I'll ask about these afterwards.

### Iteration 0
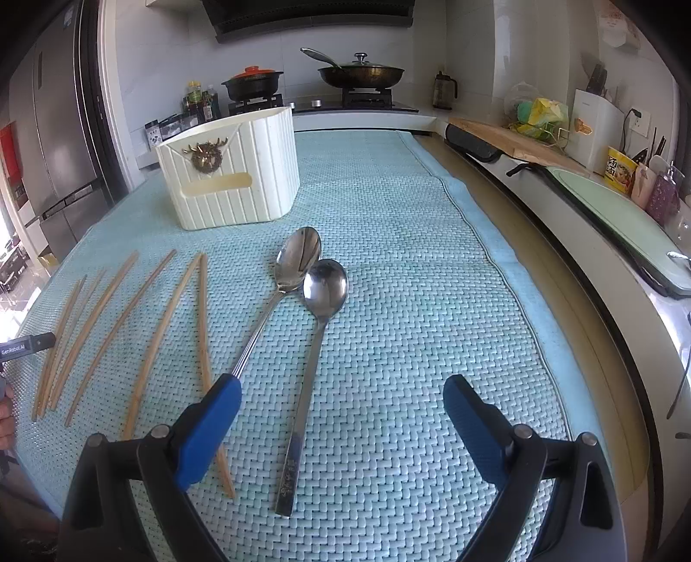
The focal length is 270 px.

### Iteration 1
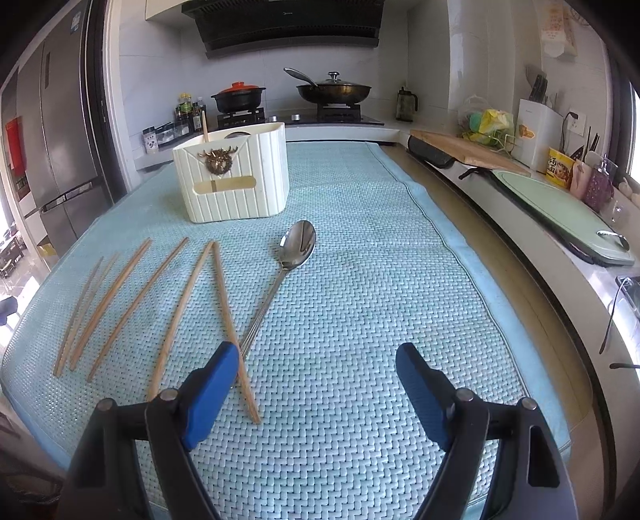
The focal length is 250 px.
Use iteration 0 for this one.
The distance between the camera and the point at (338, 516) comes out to 4 inches.
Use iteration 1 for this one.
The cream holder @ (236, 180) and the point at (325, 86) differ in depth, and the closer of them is the cream holder @ (236, 180).
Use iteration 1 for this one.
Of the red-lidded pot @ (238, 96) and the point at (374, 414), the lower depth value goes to the point at (374, 414).
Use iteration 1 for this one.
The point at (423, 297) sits 9 inches from the camera.
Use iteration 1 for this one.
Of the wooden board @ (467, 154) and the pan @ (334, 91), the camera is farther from the pan.
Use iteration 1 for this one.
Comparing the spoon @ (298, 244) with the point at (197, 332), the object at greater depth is the spoon @ (298, 244).
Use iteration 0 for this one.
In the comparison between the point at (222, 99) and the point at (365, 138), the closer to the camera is the point at (365, 138).
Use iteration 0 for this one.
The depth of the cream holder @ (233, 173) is 10 inches.
